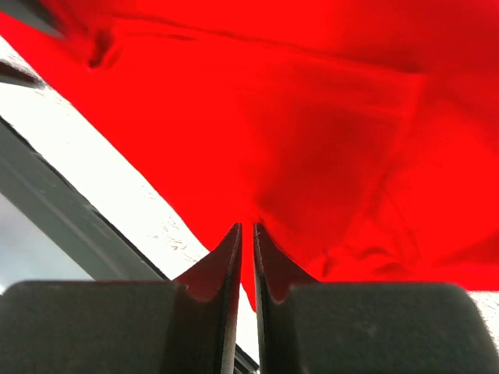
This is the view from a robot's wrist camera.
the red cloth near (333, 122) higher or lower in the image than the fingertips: Higher
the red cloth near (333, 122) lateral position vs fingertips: Right: 4.2 cm
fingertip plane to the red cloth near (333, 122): 4.0 cm
